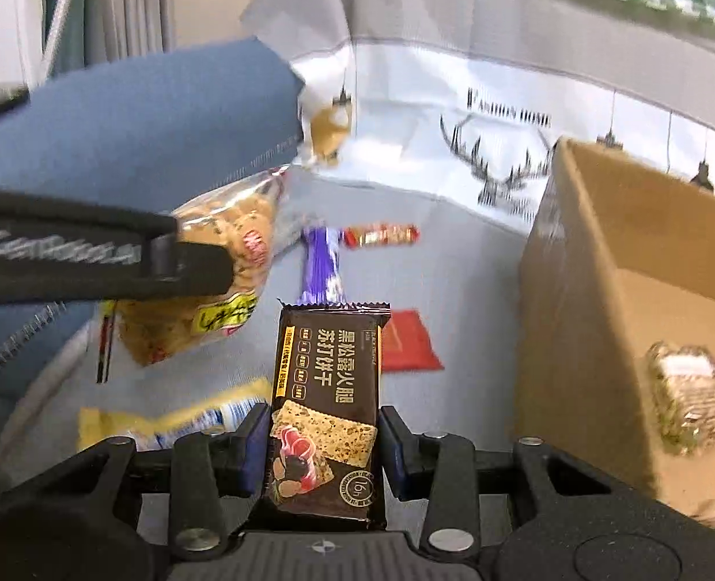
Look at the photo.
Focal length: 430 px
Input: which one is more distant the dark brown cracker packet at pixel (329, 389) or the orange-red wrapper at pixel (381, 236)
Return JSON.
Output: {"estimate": "orange-red wrapper"}
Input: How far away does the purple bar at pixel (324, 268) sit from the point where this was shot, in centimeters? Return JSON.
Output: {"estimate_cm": 33.4}
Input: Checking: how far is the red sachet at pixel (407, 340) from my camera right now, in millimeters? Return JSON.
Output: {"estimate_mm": 295}
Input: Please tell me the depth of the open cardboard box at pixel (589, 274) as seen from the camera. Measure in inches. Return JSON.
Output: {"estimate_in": 7.0}
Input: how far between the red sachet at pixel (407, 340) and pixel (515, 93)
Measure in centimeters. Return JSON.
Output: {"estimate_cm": 44.8}
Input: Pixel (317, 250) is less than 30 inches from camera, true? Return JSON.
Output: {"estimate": true}
